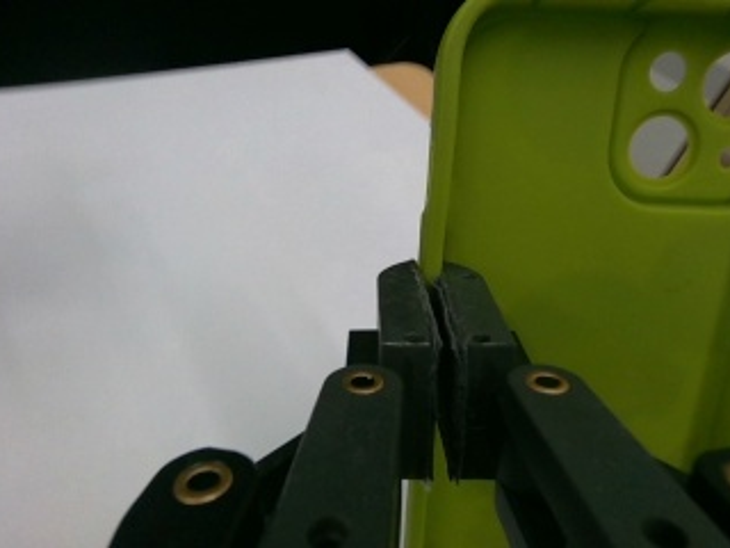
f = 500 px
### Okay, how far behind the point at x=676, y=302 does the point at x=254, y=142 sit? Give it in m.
0.280

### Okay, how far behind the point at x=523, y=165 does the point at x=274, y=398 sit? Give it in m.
0.140

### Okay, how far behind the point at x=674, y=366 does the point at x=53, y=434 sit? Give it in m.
0.104

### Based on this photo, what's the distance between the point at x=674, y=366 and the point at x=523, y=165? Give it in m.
0.061

